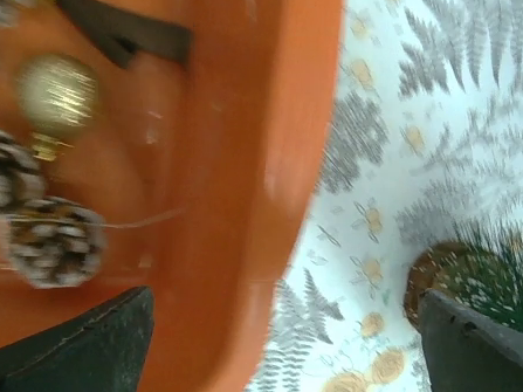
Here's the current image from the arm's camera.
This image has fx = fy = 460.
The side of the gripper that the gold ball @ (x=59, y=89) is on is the left.
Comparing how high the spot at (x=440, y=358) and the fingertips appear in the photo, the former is lower.
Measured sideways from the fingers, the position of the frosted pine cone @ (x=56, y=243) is 0.104 meters left.
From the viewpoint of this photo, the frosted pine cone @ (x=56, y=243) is 0.207 meters away.
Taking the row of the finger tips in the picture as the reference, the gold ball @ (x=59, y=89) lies above it.
